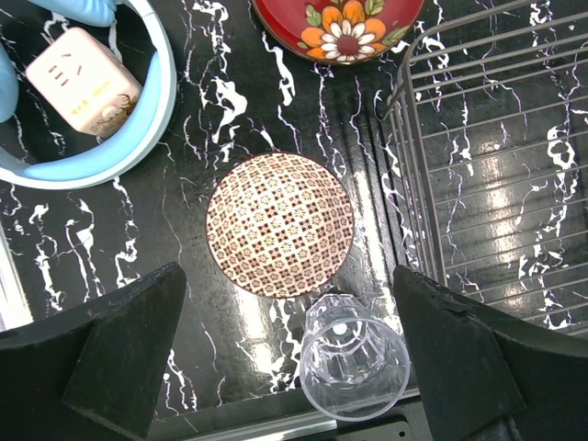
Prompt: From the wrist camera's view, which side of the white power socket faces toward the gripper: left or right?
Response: right

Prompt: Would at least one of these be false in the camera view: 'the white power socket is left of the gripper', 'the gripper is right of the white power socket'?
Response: no

